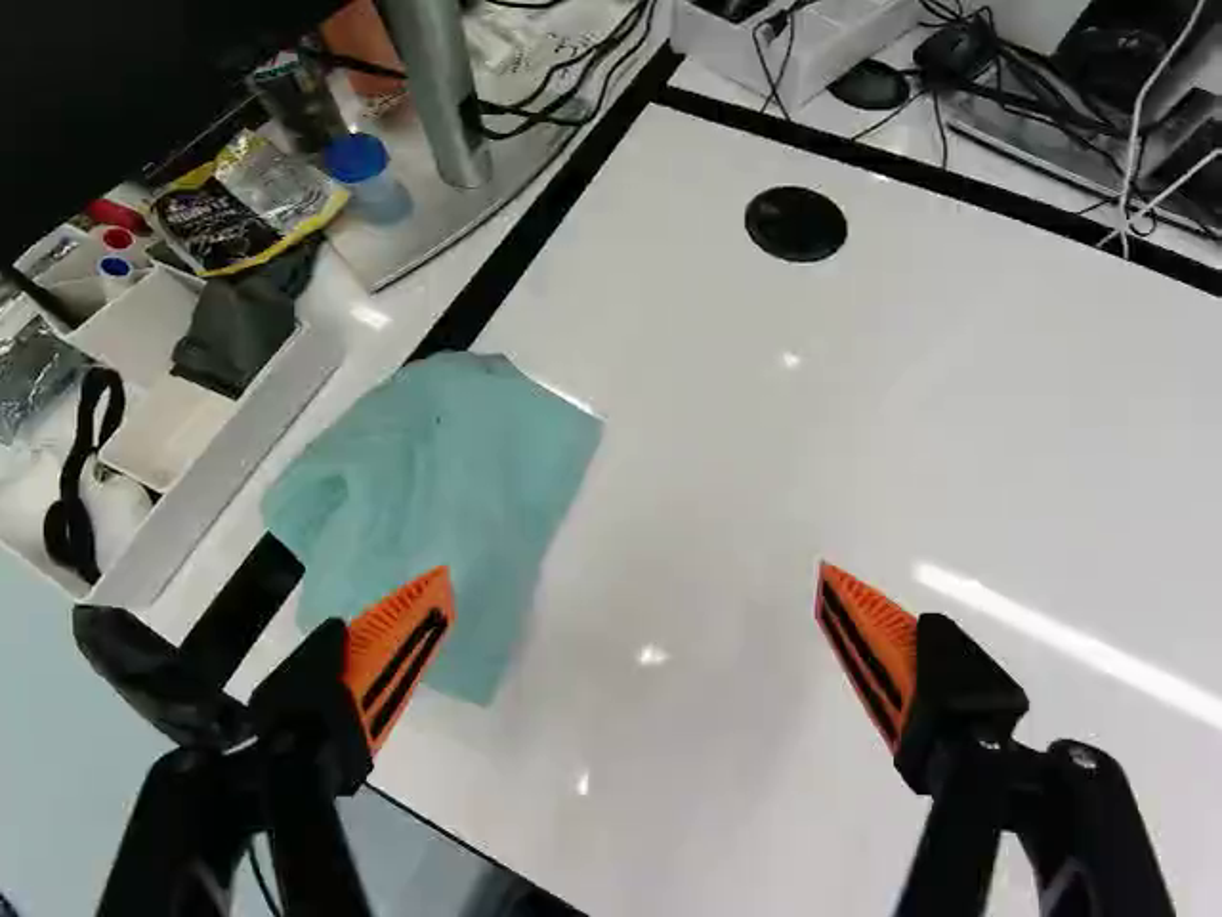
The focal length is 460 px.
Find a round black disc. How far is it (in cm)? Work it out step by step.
Position in the image: (795, 224)
Opposite edges: (745, 223), (844, 223)
Size in the image = 844 − 745 = 99 px
True size ≈ 8.5 cm
Depth = focal length × true size / size in the image = 460 × 8.5 / 99 = 39.5 cm
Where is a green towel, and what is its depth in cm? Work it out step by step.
Position in the image: (451, 469)
Opposite edges: (306, 450), (543, 555)
Size in the image = √((543 − 306)² + (555 − 450)²) = 259 px
True size ≈ 14.4 cm
Depth = focal length × true size / size in the image = 460 × 14.4 / 259 = 25.6 cm
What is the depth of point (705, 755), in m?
0.231
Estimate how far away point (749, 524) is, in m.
0.282
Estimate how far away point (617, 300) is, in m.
0.356
